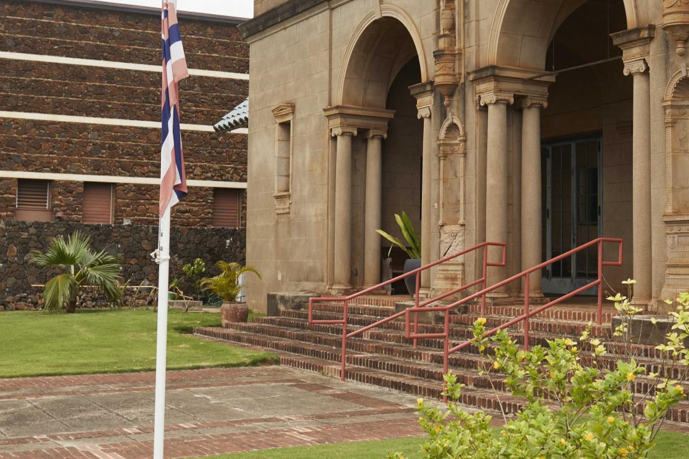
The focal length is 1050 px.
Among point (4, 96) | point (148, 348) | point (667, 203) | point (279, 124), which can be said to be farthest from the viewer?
point (4, 96)

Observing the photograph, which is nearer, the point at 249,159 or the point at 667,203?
the point at 667,203

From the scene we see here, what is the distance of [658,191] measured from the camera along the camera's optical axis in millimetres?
12139

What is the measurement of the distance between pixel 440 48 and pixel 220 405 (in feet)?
23.9

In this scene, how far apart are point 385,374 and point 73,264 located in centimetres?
1450

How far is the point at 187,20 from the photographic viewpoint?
35944 mm

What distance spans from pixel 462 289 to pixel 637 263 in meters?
2.27

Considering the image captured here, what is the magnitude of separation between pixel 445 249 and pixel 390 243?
4141 millimetres

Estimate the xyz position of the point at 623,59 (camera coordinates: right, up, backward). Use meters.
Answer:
(3.36, 2.05, -12.49)

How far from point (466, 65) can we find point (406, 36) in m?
3.26

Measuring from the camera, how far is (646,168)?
12.4 meters

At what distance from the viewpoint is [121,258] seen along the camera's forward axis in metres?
31.0

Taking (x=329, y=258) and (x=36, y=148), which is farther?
(x=36, y=148)

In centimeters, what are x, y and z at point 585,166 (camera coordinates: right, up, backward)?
(444, 117, -1926)

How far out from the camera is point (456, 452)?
13.8 ft

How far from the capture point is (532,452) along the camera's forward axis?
13.7 feet

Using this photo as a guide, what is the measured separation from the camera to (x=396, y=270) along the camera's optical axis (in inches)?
809

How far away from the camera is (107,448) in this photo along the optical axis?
29.2 ft

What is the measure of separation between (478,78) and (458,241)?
2475 millimetres

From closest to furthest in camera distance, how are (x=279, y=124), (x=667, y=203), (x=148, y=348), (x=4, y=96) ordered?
(x=667, y=203), (x=148, y=348), (x=279, y=124), (x=4, y=96)

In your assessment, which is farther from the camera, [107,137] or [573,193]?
[107,137]

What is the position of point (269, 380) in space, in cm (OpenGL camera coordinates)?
(-96, -195, -1366)

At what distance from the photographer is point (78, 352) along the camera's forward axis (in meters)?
16.3
